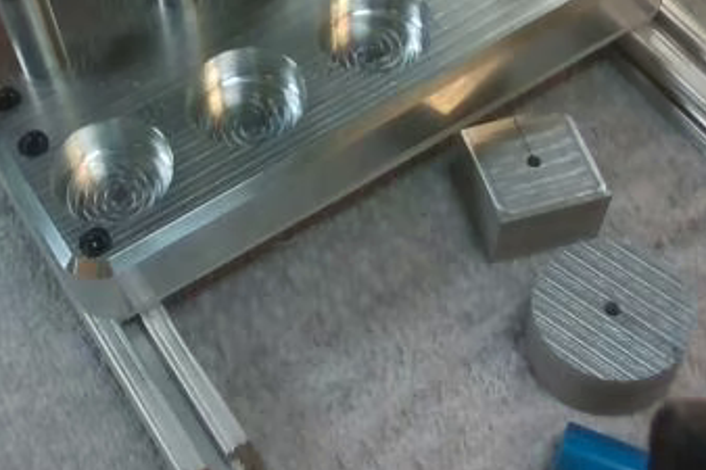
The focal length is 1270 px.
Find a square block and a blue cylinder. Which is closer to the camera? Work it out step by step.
Square block: at (537, 191), depth ≈ 41.1 cm
Blue cylinder: at (602, 466), depth ≈ 36.5 cm
Comparison: 36.5 < 41.1
Closer to the camera: blue cylinder
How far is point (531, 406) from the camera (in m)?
0.400
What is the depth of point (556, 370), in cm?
38.7
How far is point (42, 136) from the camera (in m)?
0.408
